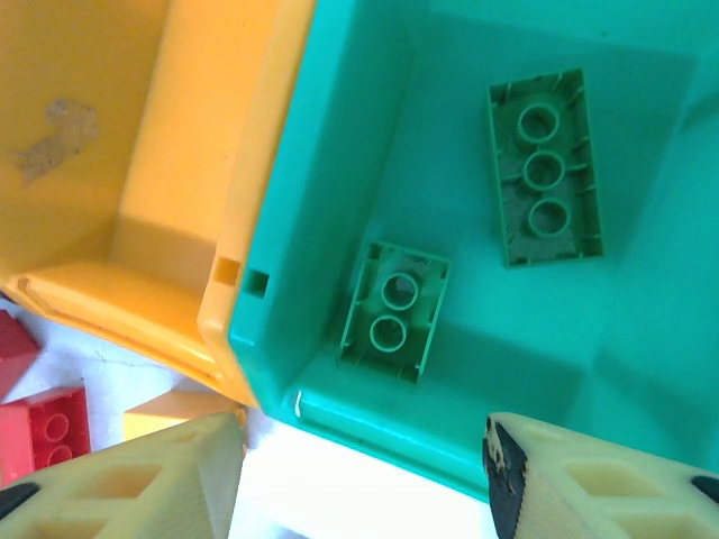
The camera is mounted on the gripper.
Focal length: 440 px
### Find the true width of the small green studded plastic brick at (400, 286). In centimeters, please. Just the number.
3.1

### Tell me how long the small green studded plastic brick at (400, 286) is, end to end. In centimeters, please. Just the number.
4.8

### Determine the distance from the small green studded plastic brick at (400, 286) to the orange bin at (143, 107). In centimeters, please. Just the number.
15.0

